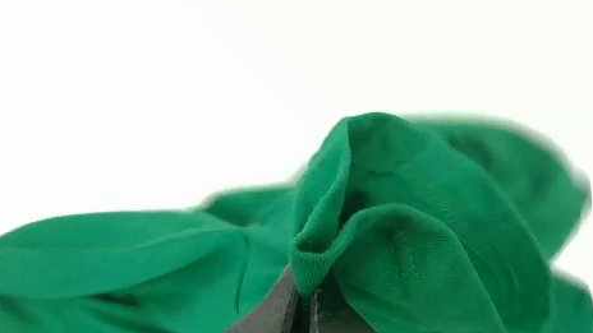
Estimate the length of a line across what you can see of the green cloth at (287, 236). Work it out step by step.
Actual size ≈ 40.6 cm
Edge pixels: (13, 230), (562, 242)
Size in pixels = √((562 − 13)² + (242 − 230)²) = 549 px
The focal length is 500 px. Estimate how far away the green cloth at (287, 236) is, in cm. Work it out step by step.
Depth = focal length × actual size / size in pixels = 500 × 40.6 / 549 = 37.0 cm
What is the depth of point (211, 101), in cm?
38.4
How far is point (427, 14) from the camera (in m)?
0.36
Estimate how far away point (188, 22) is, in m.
0.40
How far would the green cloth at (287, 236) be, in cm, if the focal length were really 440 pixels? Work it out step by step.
Depth = focal length × actual size / size in pixels = 440 × 40.6 / 549 = 32.5 cm
